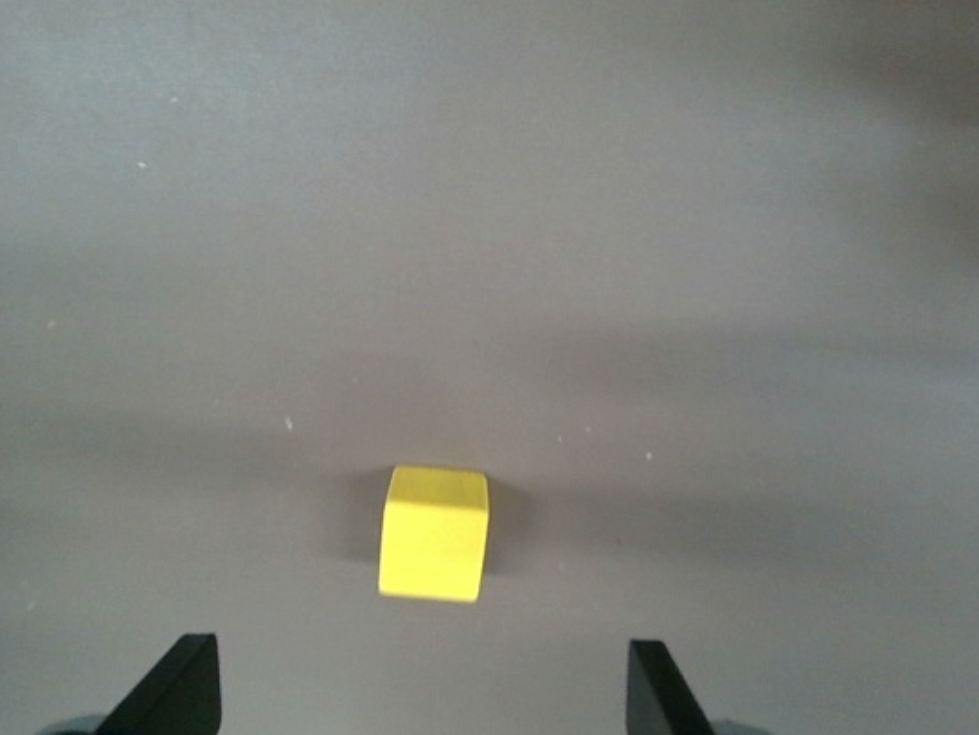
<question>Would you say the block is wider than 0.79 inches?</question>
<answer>Yes</answer>
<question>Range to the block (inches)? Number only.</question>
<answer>13.1</answer>
